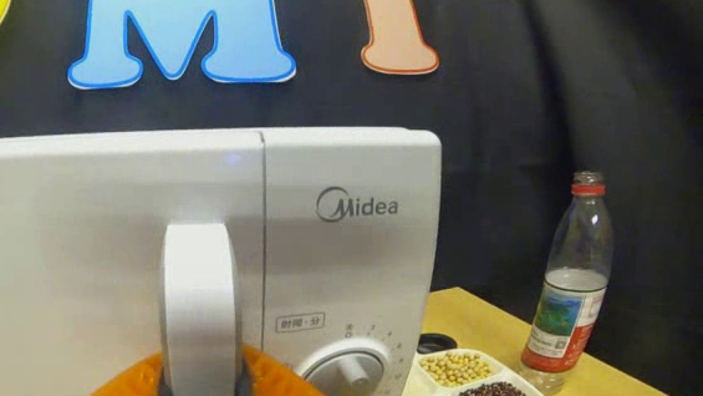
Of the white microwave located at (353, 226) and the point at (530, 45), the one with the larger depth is the point at (530, 45).
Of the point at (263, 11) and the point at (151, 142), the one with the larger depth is the point at (263, 11).
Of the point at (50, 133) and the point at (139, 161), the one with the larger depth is the point at (50, 133).
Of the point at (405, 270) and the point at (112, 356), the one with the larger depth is the point at (405, 270).
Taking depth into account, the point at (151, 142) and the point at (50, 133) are 19.1 inches apart.
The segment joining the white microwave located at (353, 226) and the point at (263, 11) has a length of 21.5 inches.
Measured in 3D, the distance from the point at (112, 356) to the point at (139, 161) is 3.1 inches.
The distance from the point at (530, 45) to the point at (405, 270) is 30.5 inches.
